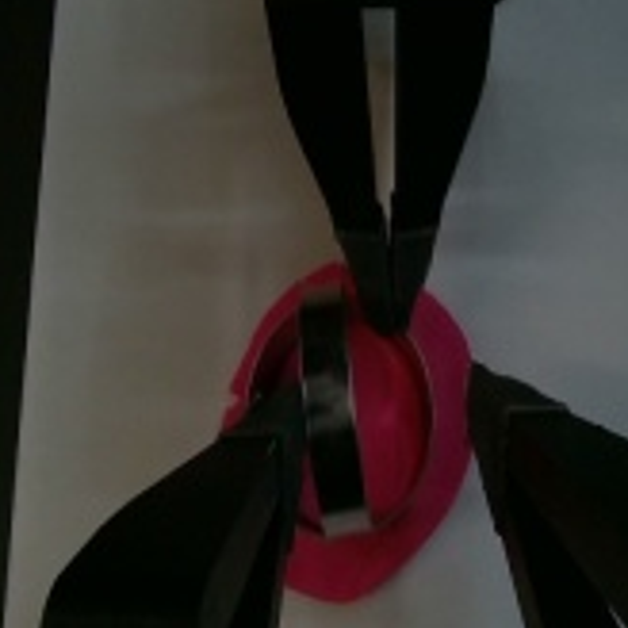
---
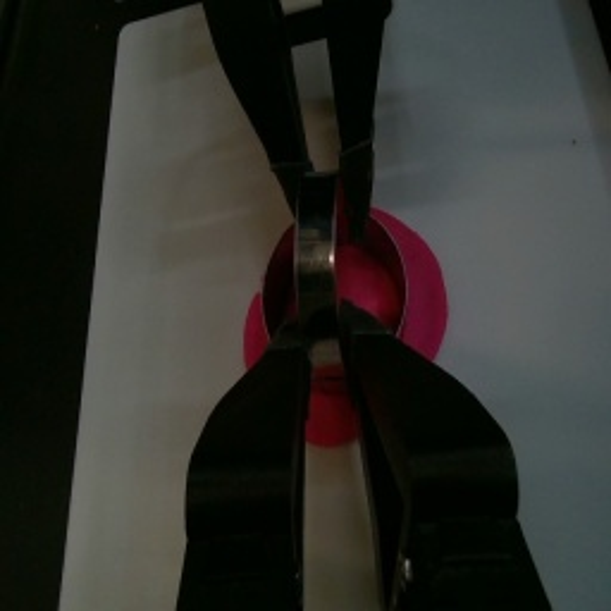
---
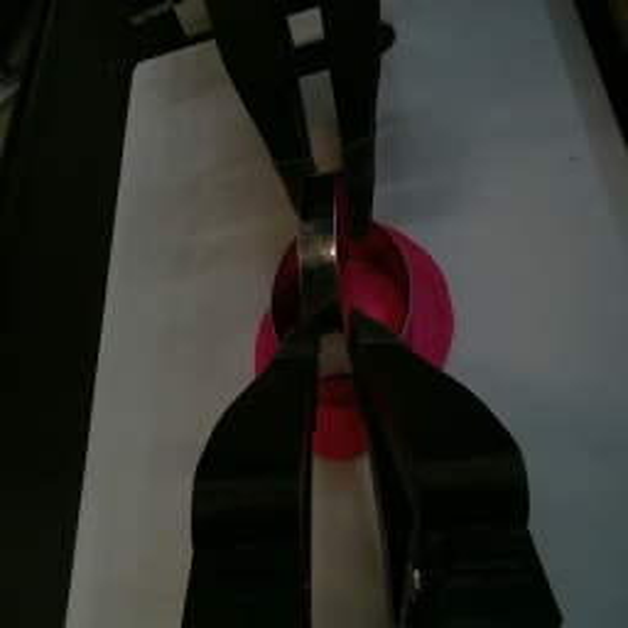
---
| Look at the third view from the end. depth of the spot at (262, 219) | 8.7 inches |
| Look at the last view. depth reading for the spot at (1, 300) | 7.4 inches |
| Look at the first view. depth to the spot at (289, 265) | 8.6 inches |
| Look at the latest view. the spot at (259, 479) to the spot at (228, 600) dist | 0.6 inches |
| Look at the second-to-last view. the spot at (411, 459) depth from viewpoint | 2.8 inches |
